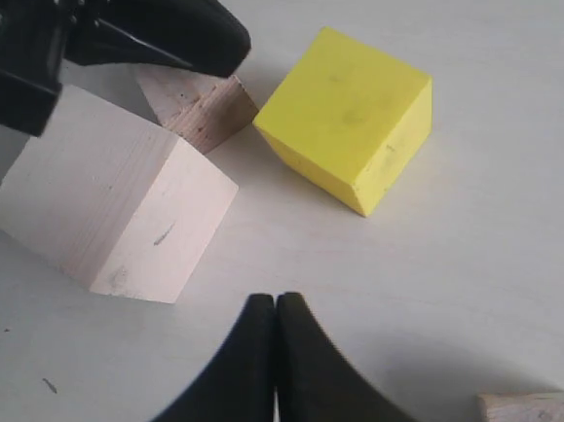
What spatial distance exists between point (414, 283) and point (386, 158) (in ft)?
0.23

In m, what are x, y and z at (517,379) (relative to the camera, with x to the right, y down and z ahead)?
(0.107, 0.077, 0.227)

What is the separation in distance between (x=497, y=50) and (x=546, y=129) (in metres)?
0.05

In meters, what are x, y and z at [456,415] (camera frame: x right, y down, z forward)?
(0.081, 0.095, 0.230)

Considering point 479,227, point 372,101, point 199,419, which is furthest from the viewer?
point 479,227

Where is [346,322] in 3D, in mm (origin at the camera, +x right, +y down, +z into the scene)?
(33, 58, 254)

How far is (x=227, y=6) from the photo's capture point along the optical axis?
1.084 ft

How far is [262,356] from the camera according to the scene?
88 millimetres

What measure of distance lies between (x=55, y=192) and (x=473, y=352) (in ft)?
0.70

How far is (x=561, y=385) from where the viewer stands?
22.1cm

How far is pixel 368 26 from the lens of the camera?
0.29 meters

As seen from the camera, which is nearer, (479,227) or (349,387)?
(349,387)

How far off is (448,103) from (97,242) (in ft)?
0.65

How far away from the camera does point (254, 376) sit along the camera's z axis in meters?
0.08

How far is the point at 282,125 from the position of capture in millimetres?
226

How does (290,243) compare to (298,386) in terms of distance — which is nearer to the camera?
(298,386)

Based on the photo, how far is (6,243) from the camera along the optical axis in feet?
1.09

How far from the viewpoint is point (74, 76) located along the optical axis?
0.35 metres

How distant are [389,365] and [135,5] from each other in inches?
8.13

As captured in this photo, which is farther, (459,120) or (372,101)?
(459,120)

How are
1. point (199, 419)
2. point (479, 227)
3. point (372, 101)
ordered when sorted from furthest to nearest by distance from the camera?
1. point (479, 227)
2. point (372, 101)
3. point (199, 419)

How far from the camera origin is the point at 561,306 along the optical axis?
0.23 meters

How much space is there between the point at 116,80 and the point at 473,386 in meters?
0.29
